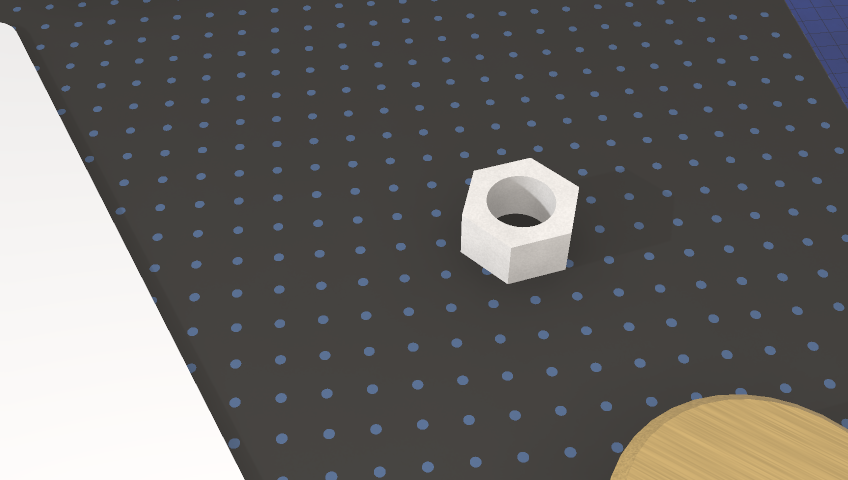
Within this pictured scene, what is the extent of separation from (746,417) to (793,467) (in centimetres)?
1.8

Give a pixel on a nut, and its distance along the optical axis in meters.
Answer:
[525, 198], 0.362 meters

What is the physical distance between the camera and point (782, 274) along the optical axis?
13.74 inches

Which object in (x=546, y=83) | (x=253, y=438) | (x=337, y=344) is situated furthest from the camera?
(x=546, y=83)

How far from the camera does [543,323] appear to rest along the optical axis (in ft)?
1.10

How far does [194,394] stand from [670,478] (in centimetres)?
15.1

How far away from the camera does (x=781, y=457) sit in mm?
264

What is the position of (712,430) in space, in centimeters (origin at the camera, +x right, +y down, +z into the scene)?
(8.0, 5.3, 26.9)

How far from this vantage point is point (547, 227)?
337mm

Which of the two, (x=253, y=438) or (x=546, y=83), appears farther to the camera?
(x=546, y=83)

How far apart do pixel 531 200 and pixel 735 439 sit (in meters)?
0.12

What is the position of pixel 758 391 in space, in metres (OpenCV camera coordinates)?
(0.109, 0.049, 0.318)

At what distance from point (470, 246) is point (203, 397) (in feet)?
0.35

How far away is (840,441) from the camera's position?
26.7cm

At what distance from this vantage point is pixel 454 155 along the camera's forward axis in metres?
0.39

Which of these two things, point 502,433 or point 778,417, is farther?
point 502,433

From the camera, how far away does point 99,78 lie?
0.42 metres

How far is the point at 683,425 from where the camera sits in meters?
0.27
